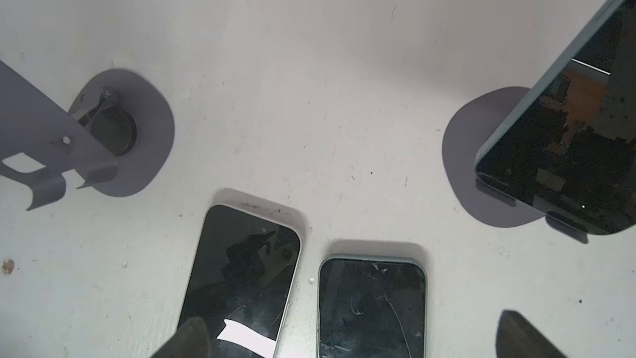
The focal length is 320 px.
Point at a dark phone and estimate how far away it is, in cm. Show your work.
Position in the image: (246, 252)
Edges: (182, 309), (277, 333)
Size in the image = √((277 − 182)² + (333 − 309)²) = 98 px
Actual size ≈ 7.0 cm
Distance = focal length × actual size / size in the image = 320 × 7.0 / 98 = 22.9 cm
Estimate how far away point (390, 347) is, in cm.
21.7
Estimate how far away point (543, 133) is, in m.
0.130
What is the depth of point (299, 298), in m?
0.230
